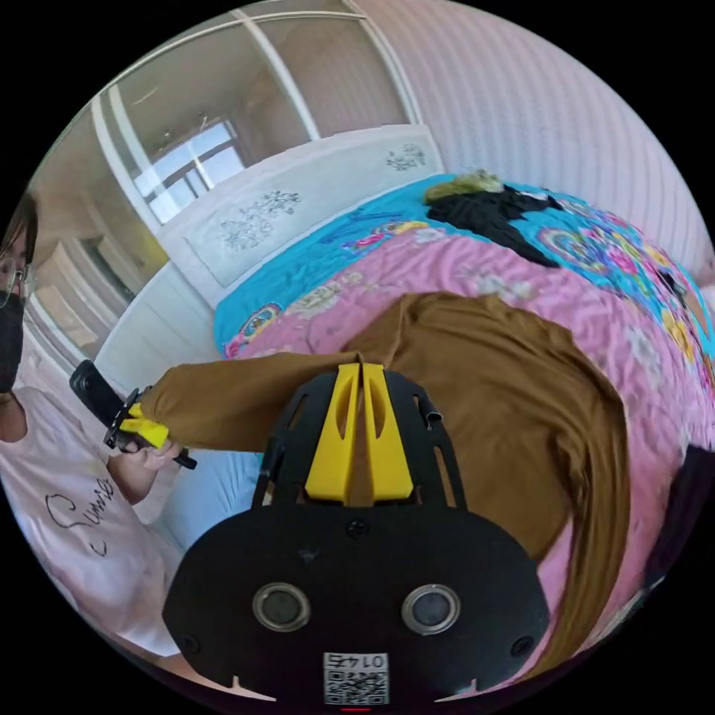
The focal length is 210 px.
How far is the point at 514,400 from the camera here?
262 millimetres

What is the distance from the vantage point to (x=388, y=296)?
478 mm

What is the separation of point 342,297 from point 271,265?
21.03 inches

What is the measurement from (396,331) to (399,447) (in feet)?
1.150

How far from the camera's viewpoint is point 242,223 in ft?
2.393

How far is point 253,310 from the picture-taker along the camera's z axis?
0.702m

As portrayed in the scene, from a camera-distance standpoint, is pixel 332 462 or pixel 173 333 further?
pixel 173 333

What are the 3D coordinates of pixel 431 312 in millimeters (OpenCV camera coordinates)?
(149, -105, 400)

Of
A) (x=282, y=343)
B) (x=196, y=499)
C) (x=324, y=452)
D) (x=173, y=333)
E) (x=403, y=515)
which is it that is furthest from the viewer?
(x=173, y=333)

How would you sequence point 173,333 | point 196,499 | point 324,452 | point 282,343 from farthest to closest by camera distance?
point 173,333 → point 282,343 → point 196,499 → point 324,452

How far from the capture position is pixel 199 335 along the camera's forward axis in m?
0.965

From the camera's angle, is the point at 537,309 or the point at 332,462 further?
the point at 537,309

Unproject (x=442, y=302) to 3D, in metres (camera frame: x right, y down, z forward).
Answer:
(0.174, -0.129, 0.402)

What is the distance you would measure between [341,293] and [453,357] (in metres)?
0.363

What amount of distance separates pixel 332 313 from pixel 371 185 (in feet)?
3.326

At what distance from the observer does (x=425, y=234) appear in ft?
1.991

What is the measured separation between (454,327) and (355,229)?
2.472 feet

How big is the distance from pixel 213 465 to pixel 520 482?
55.0cm

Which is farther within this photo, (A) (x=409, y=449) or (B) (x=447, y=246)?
(B) (x=447, y=246)

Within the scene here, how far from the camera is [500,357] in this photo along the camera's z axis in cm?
30.5

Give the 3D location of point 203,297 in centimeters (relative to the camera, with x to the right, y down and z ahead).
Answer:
(-71.5, -30.9, 78.8)

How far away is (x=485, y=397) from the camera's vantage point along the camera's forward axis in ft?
0.925

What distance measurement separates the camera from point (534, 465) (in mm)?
203
